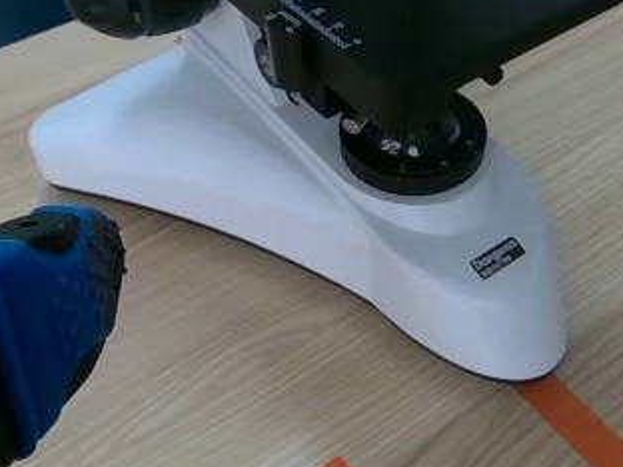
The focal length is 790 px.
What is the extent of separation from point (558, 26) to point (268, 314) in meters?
0.21

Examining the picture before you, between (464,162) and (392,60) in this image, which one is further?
(464,162)

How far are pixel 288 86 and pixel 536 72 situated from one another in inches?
11.63

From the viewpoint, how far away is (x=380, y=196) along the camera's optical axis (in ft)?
1.10

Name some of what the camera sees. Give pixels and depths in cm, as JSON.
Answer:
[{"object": "microscope", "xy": [386, 154], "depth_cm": 33.4}]

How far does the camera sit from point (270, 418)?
0.35m

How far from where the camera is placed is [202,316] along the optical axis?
1.279ft

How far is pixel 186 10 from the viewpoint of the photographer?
1.040 feet

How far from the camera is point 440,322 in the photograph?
0.33m

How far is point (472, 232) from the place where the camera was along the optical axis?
0.33 metres

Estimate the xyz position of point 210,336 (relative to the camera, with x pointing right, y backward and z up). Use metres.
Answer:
(-0.048, -0.381, -0.049)

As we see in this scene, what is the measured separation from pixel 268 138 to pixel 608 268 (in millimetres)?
184

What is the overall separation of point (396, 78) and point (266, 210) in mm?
162

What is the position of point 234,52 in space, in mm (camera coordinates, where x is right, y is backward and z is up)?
(-35, -371, 84)

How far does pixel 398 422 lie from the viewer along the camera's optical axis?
0.34 meters

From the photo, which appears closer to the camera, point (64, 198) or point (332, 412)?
point (332, 412)

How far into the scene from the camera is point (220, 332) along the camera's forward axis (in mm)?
383

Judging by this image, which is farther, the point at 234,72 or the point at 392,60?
the point at 234,72
